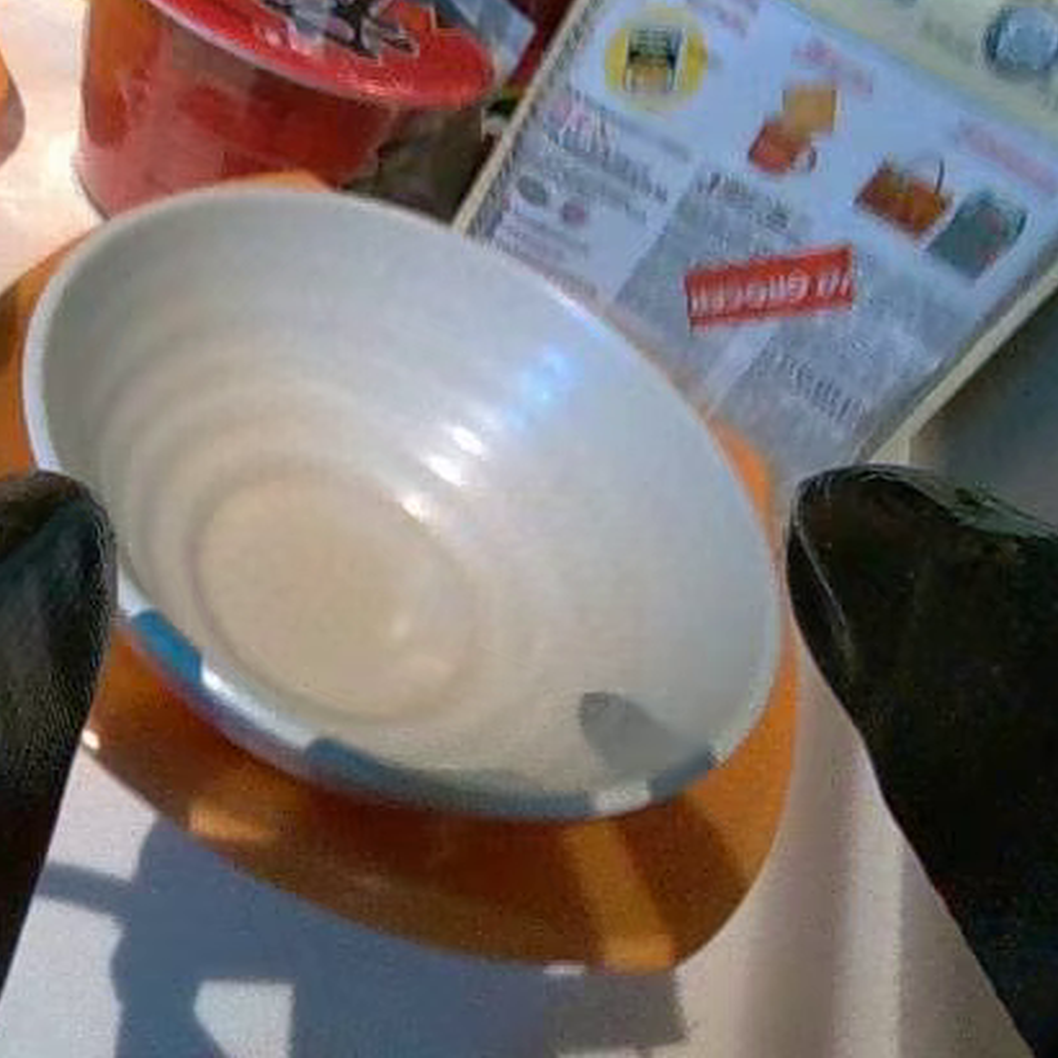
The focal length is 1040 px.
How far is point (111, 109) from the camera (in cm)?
29.7
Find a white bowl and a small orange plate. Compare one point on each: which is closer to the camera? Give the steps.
White bowl: at (444, 549), depth ≈ 23.6 cm
Small orange plate: at (626, 891), depth ≈ 16.4 cm
Comparison: 16.4 < 23.6
Answer: small orange plate
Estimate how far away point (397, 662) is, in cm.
21.6
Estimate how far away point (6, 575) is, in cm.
7.6
